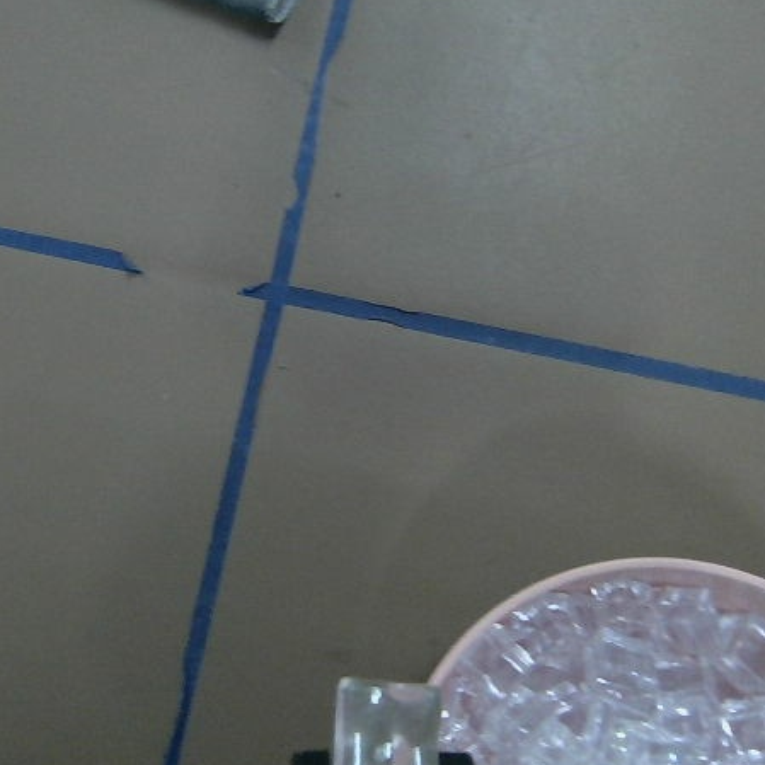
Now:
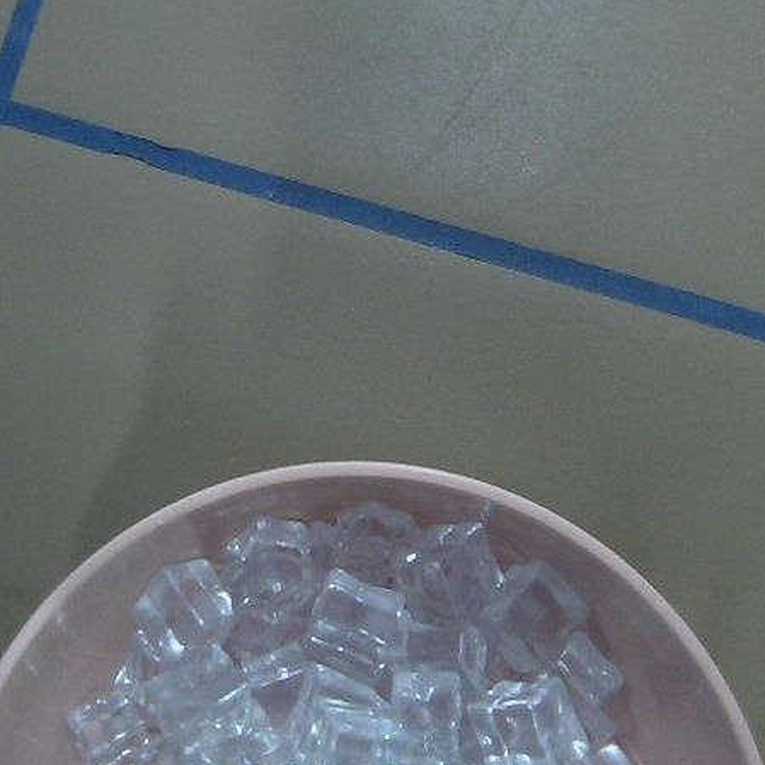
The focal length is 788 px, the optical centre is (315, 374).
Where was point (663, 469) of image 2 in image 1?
out of view
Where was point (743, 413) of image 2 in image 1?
out of view
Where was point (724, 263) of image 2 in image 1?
out of view
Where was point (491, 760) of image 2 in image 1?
out of view
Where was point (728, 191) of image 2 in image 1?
out of view
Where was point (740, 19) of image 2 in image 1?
out of view
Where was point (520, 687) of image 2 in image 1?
out of view
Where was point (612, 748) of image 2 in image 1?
out of view
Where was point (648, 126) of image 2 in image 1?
out of view
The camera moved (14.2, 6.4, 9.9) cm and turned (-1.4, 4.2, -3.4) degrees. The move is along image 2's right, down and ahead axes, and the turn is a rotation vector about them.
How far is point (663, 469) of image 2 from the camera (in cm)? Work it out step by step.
Match in image 1: out of view, so can't triangulate
Depth by eye ≈ 28.8 cm
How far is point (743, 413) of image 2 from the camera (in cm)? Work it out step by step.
Match in image 1: out of view, so can't triangulate
Depth by eye ≈ 29.0 cm
